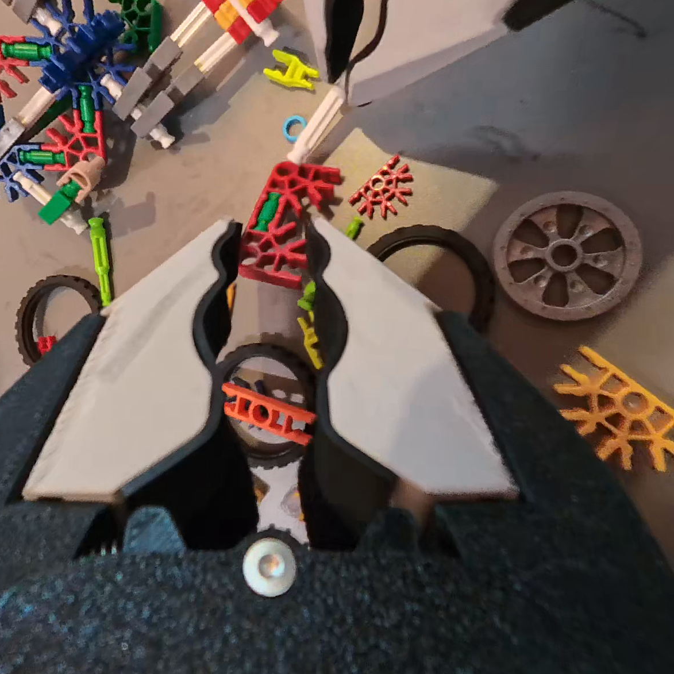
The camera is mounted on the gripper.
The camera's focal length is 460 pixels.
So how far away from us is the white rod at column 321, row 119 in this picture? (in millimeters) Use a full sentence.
In this image, the depth of the white rod at column 321, row 119 is roughly 146 mm.
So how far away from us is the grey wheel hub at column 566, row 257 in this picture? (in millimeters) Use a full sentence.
In this image, the depth of the grey wheel hub at column 566, row 257 is roughly 150 mm.
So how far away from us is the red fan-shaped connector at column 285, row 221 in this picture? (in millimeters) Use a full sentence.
In this image, the depth of the red fan-shaped connector at column 285, row 221 is roughly 155 mm.
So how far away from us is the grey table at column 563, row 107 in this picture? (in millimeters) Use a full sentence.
In this image, the depth of the grey table at column 563, row 107 is roughly 146 mm.
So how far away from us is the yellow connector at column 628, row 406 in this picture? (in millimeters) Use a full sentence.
In this image, the depth of the yellow connector at column 628, row 406 is roughly 153 mm.
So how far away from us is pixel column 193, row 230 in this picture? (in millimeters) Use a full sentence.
In this image, the depth of pixel column 193, row 230 is roughly 175 mm.
